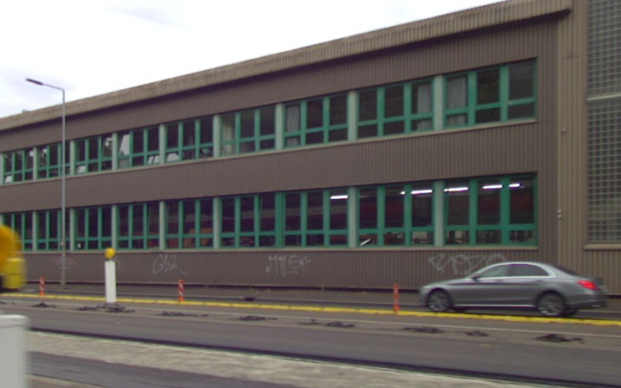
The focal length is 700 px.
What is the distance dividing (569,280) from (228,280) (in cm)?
1722

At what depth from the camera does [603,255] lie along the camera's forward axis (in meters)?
24.8

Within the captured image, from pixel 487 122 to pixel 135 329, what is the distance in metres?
23.6

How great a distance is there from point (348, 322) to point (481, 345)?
4834 millimetres

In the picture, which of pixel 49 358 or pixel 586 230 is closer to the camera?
pixel 49 358

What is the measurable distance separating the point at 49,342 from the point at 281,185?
1988cm

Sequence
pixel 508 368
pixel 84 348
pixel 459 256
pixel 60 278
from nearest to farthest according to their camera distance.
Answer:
pixel 508 368
pixel 84 348
pixel 459 256
pixel 60 278

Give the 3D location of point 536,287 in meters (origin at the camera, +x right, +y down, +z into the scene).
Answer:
(5.63, 2.35, 19.04)

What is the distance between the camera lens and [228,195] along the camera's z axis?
32918 millimetres

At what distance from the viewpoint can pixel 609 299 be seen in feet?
59.7

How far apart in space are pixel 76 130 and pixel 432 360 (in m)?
33.5

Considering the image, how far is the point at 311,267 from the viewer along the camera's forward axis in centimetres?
3034

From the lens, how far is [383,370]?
915cm

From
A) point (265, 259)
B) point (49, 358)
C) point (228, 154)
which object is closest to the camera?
point (49, 358)

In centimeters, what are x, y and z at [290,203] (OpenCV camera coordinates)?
(-110, 48, 3627)

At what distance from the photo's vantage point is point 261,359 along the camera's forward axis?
394 inches

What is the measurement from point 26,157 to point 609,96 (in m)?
32.0

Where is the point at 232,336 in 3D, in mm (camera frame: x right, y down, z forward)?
(-1345, 2416, 12026)

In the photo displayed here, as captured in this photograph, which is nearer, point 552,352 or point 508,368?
point 508,368

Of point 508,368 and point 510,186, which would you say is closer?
point 508,368

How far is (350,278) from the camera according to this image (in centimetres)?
2928

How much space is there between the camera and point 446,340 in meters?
11.4

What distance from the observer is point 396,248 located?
34.8m
